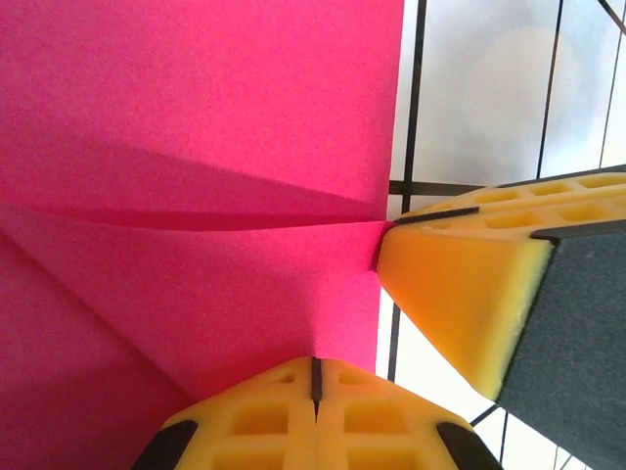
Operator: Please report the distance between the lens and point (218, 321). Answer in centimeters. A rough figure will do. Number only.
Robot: 8
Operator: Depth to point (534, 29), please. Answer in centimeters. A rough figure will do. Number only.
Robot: 15
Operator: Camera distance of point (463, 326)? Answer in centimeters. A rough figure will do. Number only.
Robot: 8
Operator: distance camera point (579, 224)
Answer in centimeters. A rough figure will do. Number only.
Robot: 7
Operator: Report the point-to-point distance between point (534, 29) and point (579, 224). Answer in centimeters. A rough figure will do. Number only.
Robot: 12
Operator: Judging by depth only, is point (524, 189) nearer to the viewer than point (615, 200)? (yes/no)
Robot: No
